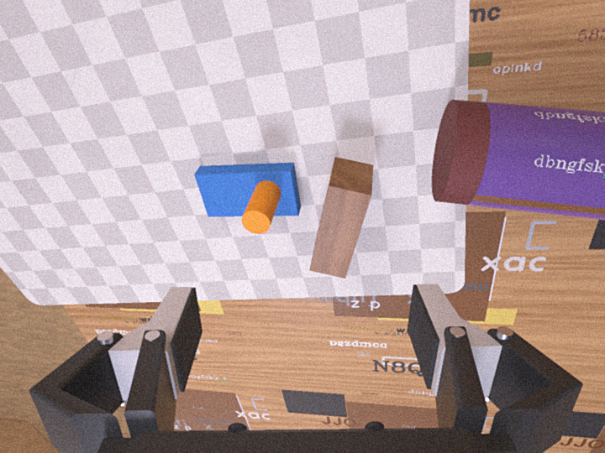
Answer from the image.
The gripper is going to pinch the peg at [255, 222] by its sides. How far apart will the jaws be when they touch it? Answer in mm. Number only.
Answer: 17
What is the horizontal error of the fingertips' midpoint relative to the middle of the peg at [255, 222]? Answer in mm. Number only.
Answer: 47
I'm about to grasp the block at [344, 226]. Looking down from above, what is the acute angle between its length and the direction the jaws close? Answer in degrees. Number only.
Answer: 81
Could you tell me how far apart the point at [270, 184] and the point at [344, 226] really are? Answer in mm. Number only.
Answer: 53
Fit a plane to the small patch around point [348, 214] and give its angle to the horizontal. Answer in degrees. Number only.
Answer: 0
